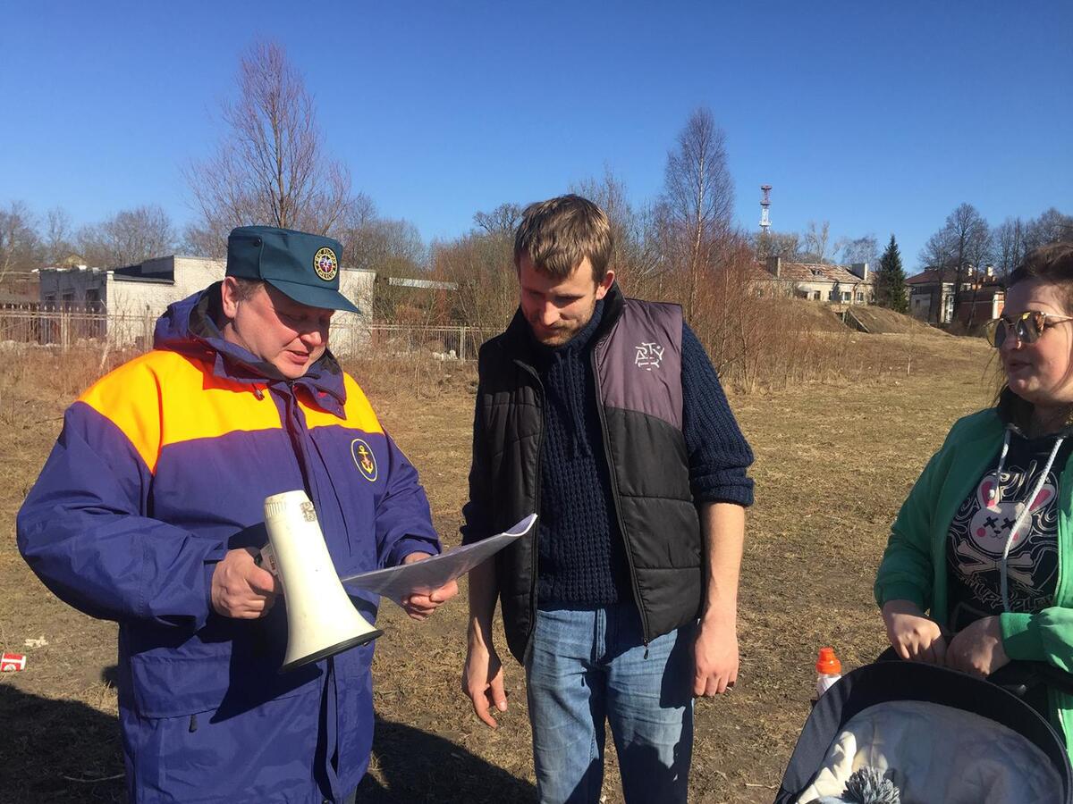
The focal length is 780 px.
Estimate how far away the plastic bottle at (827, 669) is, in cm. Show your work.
Endpoints: (820, 648), (819, 699)
Real size ~ 19.3 cm
Size in pixels = sqrt((820 - 819)**2 + (699 - 648)**2) = 51 px
Distance from the camera = focal length * real size / size in pixels = 780 * 19.3 / 51 = 295.2 cm
